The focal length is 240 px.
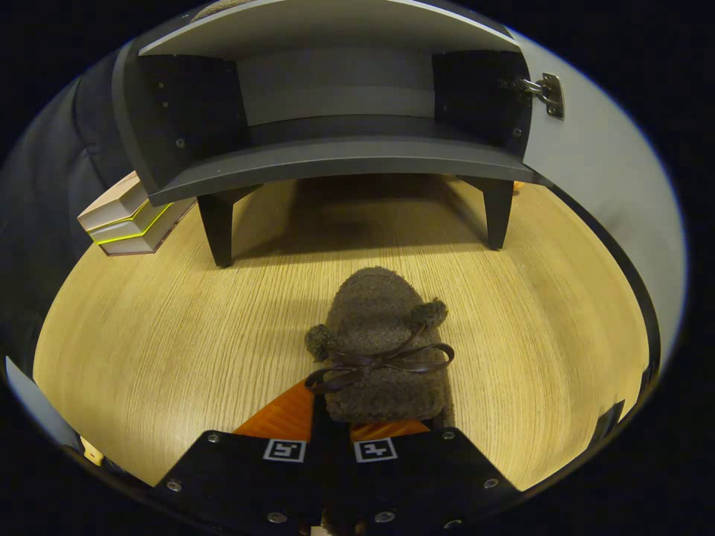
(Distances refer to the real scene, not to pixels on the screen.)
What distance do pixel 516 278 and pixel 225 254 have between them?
0.311m

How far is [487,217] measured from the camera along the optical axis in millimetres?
242

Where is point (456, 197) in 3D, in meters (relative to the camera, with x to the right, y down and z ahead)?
(0.148, -0.119, 0.328)

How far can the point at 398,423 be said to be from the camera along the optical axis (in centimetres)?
8.7

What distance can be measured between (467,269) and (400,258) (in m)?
0.071

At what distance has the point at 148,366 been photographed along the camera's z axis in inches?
5.83

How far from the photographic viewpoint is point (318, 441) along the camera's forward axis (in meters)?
0.069

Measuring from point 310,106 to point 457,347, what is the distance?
446 mm

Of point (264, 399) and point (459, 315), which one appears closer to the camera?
point (264, 399)

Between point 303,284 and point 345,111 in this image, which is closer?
point 303,284

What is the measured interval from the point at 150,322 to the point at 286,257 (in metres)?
0.175

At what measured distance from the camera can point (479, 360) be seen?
0.163 m

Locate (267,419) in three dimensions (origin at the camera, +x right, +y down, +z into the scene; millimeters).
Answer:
(-37, 76, 82)

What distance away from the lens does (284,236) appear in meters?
0.270

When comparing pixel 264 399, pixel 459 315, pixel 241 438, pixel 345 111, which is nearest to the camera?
pixel 241 438

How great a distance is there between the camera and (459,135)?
22.8 centimetres

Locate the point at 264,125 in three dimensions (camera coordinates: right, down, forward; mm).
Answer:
(-145, -275, 317)

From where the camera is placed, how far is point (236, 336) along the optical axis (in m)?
0.181

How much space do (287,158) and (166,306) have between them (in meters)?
0.213

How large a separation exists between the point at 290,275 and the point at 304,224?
0.289 ft

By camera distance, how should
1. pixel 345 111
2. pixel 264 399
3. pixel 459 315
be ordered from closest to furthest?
pixel 264 399 → pixel 459 315 → pixel 345 111

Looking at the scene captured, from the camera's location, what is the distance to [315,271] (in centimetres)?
23.2
